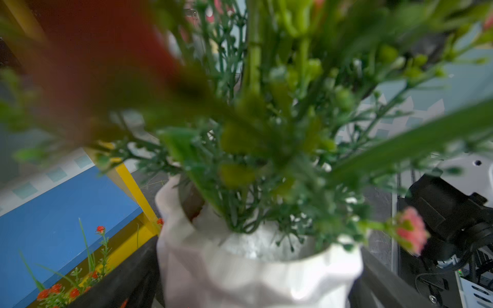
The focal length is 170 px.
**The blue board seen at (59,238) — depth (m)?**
The depth of the blue board seen at (59,238) is 0.239 m.

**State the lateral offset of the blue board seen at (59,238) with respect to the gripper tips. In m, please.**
To line the gripper up with the blue board seen at (59,238), it needs to move 0.264 m to the left.

